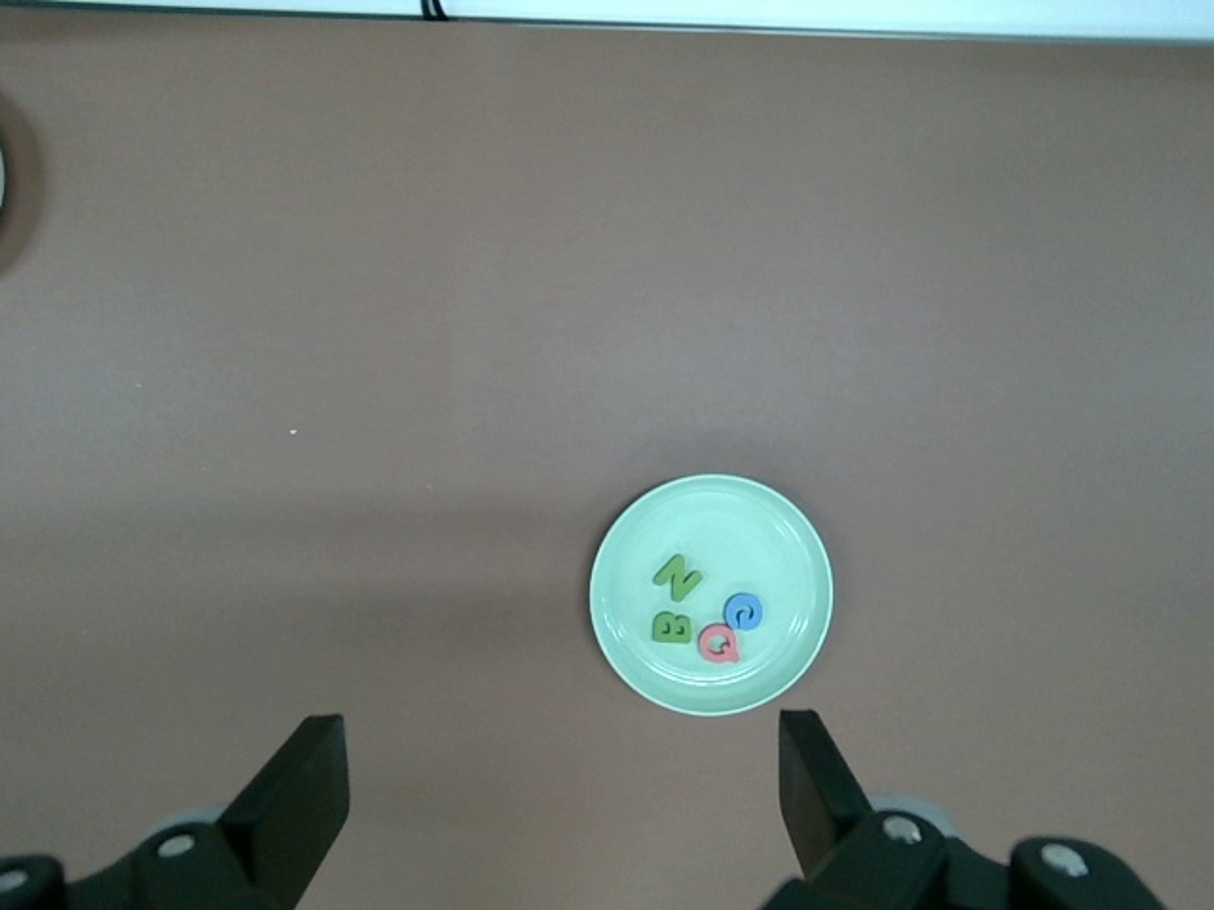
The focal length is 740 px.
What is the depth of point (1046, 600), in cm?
62.0
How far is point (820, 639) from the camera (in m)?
0.593
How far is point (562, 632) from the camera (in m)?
0.617
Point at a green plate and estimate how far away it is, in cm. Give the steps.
Position in the image: (729, 522)
Edges: (588, 595), (833, 595)
Size in the image = 833 - 588 = 245 px
Physical size: about 19.9 cm
Depth = focal length * physical size / size in the image = 740 * 19.9 / 245 = 60.1 cm
